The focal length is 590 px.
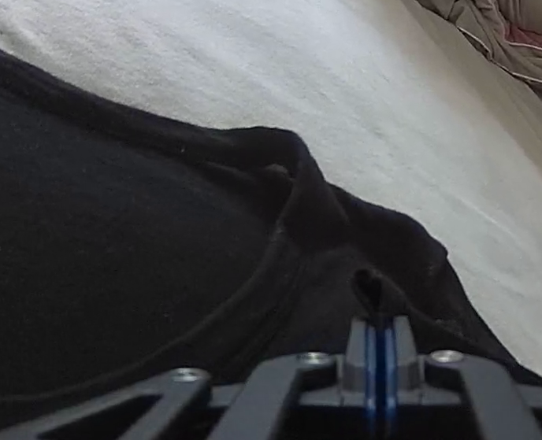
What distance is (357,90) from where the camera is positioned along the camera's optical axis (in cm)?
34.6

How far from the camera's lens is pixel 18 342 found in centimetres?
11.8

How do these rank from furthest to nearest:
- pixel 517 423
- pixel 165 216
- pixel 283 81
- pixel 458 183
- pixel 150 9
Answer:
pixel 458 183
pixel 283 81
pixel 150 9
pixel 165 216
pixel 517 423

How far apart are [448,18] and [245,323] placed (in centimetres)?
69.5

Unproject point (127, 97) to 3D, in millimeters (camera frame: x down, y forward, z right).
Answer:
(-43, 206, -53)

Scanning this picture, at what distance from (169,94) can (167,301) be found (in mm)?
100

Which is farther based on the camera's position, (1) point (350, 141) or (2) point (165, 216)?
(1) point (350, 141)

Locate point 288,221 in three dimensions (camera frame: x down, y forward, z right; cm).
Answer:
(0.1, 20.2, 0.6)

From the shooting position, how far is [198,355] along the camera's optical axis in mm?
143

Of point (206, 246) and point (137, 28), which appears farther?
point (137, 28)

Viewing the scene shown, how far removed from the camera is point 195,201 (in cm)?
18.7

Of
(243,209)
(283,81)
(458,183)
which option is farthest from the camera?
(458,183)

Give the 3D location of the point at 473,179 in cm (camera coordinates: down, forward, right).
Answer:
(-2.5, 36.2, 12.9)

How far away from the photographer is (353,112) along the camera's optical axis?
0.318m

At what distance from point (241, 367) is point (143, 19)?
167 millimetres

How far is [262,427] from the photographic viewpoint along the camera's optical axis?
0.264 ft

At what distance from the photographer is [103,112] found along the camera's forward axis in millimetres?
186

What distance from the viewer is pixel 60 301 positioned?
0.432ft

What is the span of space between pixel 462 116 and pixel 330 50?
14.7cm

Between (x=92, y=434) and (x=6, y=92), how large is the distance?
4.79 inches

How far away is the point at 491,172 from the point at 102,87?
0.289 meters

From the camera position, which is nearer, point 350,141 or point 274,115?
point 274,115

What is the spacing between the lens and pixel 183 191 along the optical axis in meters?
0.187
